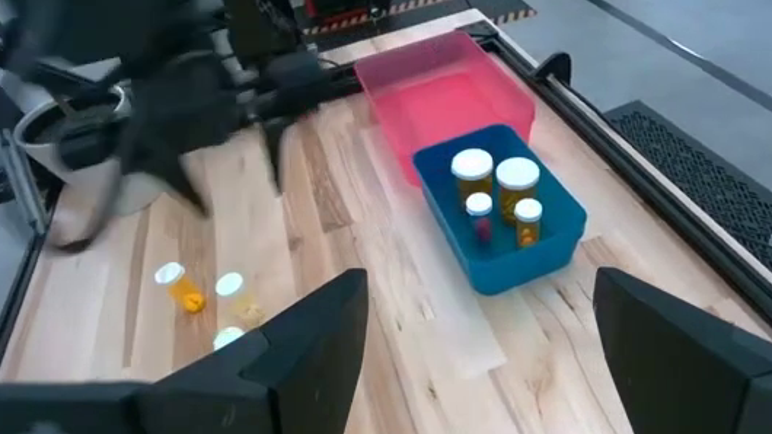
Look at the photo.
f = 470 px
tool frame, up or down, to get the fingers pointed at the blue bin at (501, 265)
Down.
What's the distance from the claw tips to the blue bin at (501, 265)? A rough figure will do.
Around 352 millimeters.
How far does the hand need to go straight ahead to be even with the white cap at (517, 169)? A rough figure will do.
Around 397 millimeters.
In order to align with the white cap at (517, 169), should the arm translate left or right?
Right.
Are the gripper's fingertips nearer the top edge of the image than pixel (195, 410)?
Yes.
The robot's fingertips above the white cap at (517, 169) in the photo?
No.
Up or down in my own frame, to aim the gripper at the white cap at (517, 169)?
Down.
